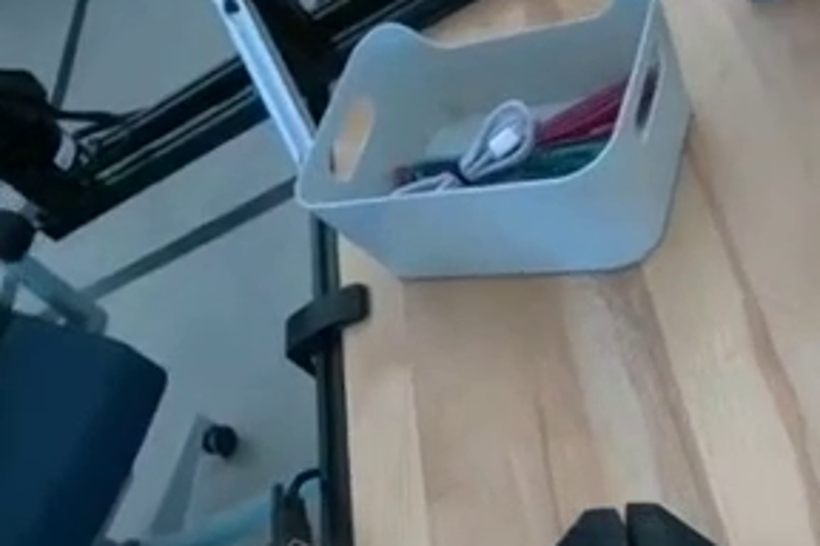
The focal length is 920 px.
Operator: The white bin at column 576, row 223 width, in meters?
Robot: 0.218 m or so.
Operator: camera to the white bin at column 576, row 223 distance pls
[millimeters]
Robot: Maybe 450 mm.
